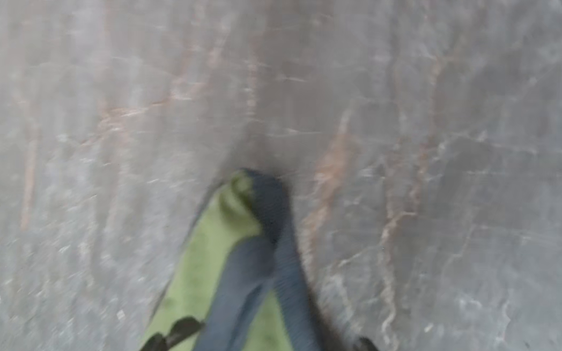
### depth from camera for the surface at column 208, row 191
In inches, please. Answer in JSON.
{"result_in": 7.6}

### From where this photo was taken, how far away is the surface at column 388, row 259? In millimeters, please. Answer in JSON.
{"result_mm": 148}

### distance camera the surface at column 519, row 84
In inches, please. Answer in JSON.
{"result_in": 4.9}

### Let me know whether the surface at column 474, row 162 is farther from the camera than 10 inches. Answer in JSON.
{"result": false}

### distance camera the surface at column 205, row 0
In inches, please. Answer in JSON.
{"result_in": 7.4}

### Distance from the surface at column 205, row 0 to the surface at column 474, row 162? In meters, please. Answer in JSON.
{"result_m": 0.150}

